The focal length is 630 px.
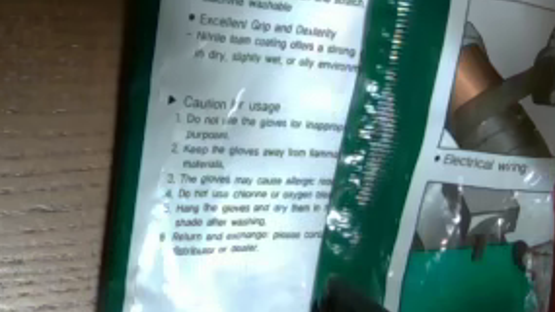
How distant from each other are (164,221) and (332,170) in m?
0.04

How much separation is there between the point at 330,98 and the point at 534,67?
0.190 ft

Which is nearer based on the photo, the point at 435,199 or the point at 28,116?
the point at 28,116

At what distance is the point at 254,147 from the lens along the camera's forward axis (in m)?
0.15

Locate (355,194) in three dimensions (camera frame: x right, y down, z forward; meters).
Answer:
(0.018, 0.009, 0.165)

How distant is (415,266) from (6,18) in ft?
0.39

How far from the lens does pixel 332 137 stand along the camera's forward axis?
15.9cm

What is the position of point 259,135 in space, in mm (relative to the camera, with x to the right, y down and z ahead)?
(-5, -5, 152)

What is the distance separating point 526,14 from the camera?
0.565 ft

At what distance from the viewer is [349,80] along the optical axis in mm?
158

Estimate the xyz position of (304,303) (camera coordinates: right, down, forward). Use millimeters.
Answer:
(6, 36, 166)

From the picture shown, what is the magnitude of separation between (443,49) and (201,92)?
61 mm

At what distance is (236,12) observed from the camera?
14.2cm

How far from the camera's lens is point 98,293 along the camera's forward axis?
0.15 m

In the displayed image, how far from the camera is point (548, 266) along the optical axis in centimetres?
20.2

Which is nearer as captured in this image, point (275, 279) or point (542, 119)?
point (275, 279)

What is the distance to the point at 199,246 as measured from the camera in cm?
15.1

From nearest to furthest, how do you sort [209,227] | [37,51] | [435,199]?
[37,51]
[209,227]
[435,199]

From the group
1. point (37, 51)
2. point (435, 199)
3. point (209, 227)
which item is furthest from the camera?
point (435, 199)

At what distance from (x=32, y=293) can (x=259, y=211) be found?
2.24 inches

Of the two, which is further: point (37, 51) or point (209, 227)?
point (209, 227)

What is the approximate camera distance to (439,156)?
0.557 ft
